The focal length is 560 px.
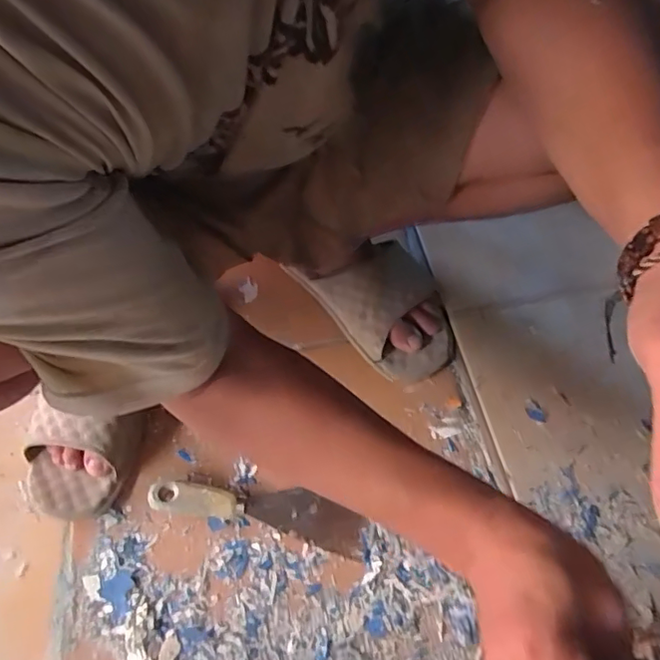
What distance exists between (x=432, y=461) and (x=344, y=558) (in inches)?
8.74

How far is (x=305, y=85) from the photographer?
1.045 feet

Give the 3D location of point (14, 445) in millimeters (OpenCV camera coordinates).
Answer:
(-319, 116, 566)

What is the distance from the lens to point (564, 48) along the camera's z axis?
0.278 metres

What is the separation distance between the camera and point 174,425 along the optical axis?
1.856ft

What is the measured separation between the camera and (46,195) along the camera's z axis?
0.219 metres

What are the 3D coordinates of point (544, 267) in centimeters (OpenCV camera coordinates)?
(25.2, -7.3, 65.7)

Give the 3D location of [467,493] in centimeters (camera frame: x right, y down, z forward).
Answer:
(7.4, 8.8, 30.2)

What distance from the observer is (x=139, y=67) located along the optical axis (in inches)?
8.61

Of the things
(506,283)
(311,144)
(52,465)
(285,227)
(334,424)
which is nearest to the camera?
(334,424)

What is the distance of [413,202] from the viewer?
417mm

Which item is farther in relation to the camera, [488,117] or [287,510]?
[287,510]

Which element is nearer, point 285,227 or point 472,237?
point 285,227

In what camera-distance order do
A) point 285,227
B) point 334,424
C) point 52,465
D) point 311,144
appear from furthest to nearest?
point 52,465
point 285,227
point 311,144
point 334,424

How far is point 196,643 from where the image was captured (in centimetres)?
46.4

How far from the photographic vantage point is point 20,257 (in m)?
0.222

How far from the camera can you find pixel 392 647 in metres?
0.458

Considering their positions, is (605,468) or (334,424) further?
(605,468)

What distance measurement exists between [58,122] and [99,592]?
42.8 centimetres

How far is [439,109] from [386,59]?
54 mm

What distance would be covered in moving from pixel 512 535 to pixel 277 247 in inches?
11.95

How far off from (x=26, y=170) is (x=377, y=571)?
42.0cm

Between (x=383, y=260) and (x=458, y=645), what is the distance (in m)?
0.373
